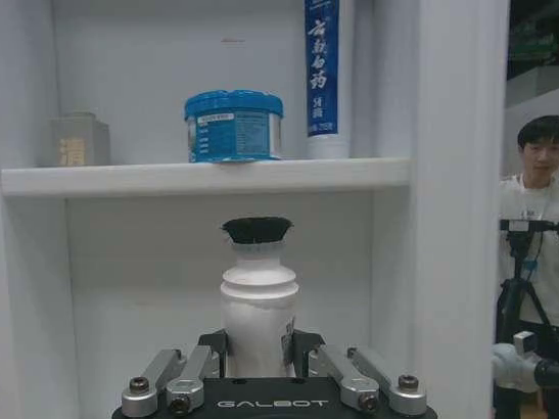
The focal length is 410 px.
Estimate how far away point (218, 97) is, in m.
0.244
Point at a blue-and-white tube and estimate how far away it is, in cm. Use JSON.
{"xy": [323, 78], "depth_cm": 30.3}
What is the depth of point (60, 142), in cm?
28.8
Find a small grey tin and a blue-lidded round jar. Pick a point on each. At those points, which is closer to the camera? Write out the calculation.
Small grey tin: at (80, 141), depth ≈ 28.8 cm
Blue-lidded round jar: at (233, 126), depth ≈ 24.6 cm
Depths: 24.6 < 28.8
Closer to the camera: blue-lidded round jar
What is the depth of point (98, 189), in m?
0.258
